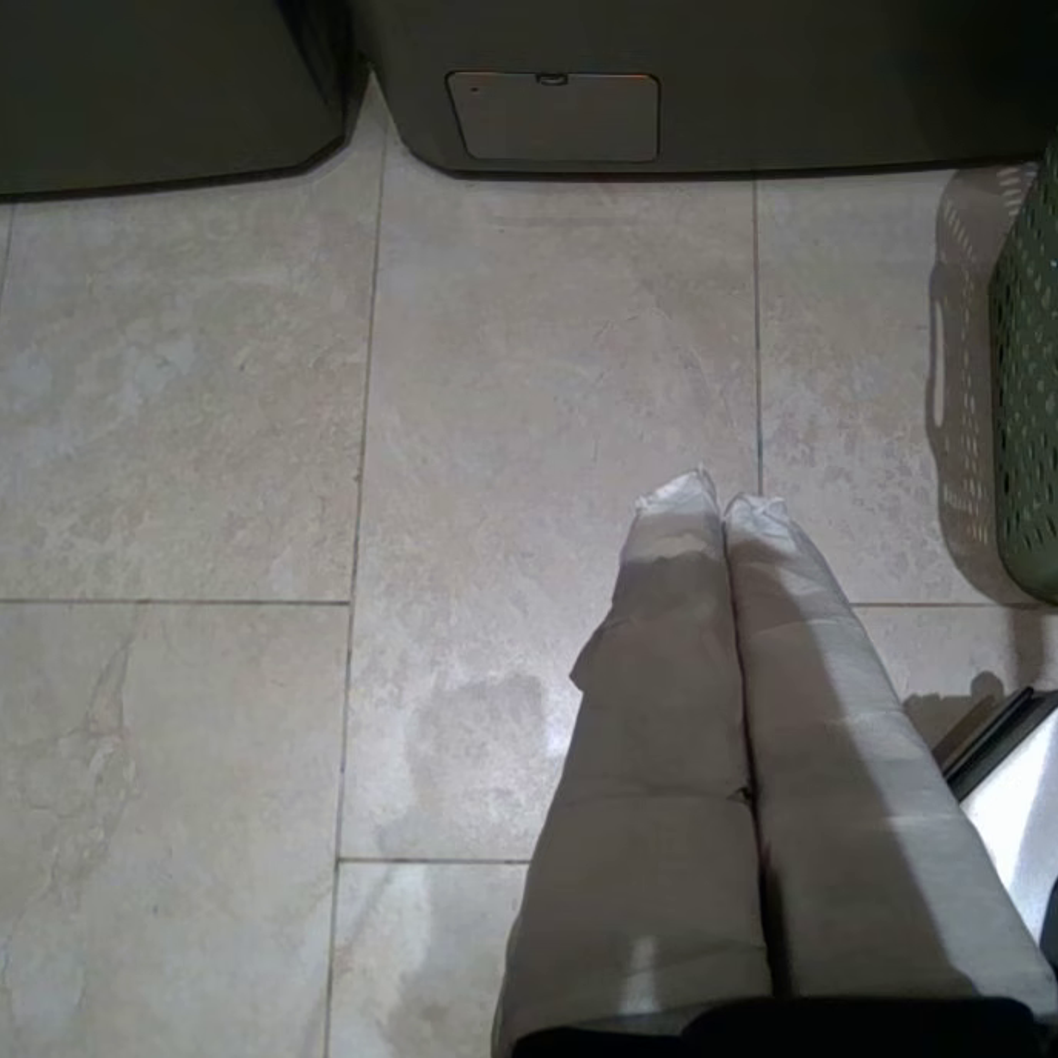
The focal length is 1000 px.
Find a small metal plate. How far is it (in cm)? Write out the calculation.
Pixel: (535, 117)
Endpoints: (456, 115), (656, 119)
Size in pixels = √((656 - 456)² + (119 - 115)²) = 200 px
Real size ≈ 16.6 cm
Distance = focal length × real size / size in pixels = 1000 × 16.6 / 200 = 83.0 cm
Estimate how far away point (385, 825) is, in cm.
82.3
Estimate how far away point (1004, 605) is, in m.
0.833
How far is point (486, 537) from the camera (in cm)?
86.2
